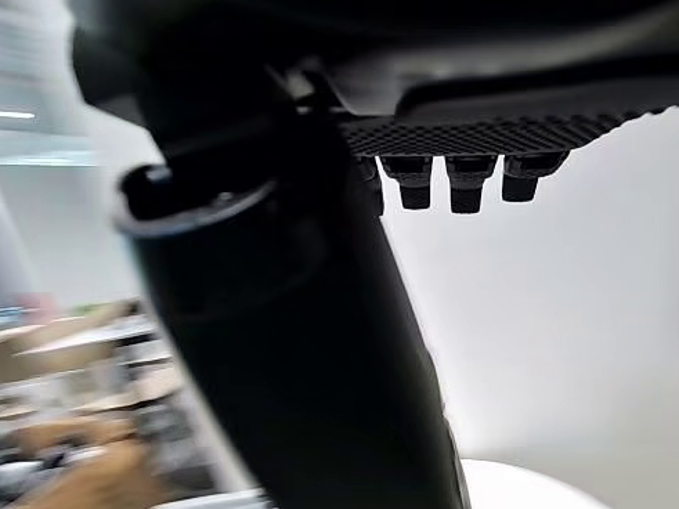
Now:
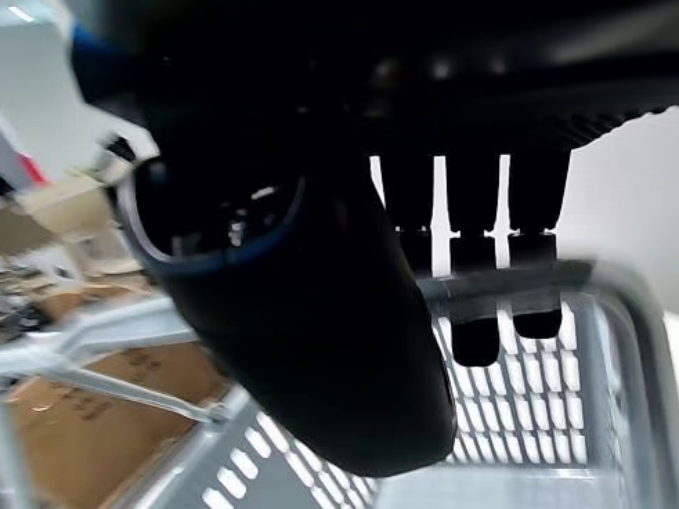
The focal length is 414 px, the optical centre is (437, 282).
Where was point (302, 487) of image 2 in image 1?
out of view
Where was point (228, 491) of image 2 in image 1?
out of view
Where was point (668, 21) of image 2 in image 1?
on the gripper
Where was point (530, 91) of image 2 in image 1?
on the gripper
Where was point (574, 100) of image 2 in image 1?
on the gripper
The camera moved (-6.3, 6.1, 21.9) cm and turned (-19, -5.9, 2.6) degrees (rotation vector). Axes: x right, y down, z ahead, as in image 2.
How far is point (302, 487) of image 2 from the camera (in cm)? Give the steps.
In image 1: out of view, so can't triangulate
Depth ≈ 28.7 cm
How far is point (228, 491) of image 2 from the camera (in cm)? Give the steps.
In image 1: out of view, so can't triangulate
Depth ≈ 23.7 cm
